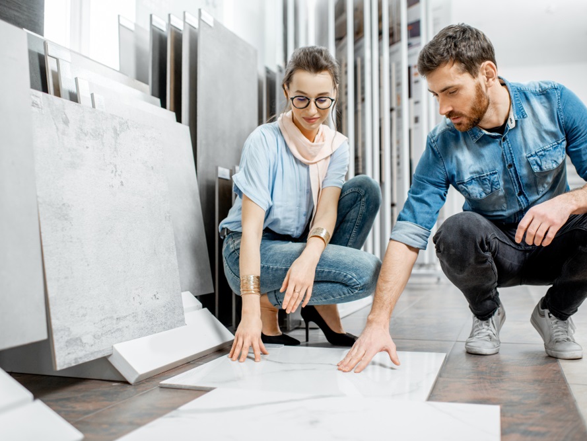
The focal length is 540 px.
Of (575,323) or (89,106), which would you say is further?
(575,323)

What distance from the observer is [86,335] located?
4.03ft

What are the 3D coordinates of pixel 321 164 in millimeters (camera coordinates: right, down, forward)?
(93, -184, 1781)

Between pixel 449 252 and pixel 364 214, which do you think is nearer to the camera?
pixel 449 252

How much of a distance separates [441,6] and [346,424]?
4.18m

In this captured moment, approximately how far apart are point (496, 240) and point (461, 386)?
50cm

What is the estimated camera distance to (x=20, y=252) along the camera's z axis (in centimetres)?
103

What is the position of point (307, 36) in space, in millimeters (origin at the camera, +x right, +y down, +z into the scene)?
(80, -1057, 3121)

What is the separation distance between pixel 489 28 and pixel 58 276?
5995 millimetres

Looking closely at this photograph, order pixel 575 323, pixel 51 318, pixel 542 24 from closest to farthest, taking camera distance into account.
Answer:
pixel 51 318 < pixel 575 323 < pixel 542 24

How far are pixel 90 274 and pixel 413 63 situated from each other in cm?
312

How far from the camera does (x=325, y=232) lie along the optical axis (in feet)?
5.35

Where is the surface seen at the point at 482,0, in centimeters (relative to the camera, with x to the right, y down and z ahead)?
(187, -217, 537)

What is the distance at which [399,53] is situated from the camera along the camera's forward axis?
146 inches

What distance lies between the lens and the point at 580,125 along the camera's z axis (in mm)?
1533

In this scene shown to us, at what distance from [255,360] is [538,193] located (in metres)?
0.95

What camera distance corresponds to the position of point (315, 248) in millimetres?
1564

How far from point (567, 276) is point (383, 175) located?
7.06 feet

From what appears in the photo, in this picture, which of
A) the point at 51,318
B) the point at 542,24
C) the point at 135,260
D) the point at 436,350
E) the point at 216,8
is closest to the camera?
the point at 51,318

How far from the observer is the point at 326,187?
5.78 ft

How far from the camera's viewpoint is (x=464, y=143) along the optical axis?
1602 mm

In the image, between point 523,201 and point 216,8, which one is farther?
point 216,8

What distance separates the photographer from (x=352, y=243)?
1.86m
